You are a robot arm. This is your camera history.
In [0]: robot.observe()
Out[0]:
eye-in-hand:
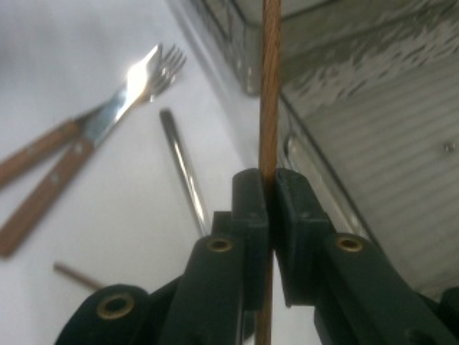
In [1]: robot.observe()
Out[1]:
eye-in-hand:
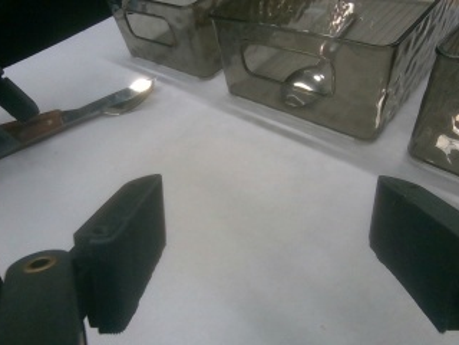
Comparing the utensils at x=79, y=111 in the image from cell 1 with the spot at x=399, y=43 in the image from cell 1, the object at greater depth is the utensils at x=79, y=111 in the image from cell 1.
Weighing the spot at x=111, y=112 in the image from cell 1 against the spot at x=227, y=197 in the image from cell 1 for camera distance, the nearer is the spot at x=227, y=197 in the image from cell 1.
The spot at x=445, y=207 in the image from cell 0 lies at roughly 22.3 centimeters from the camera.
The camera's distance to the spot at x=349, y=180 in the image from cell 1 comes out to 21.3 centimeters.
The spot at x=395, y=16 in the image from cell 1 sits 35.0 centimeters from the camera.
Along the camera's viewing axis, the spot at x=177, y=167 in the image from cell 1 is 25.4 centimeters out.
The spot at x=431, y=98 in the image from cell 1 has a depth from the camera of 17.7 centimeters.
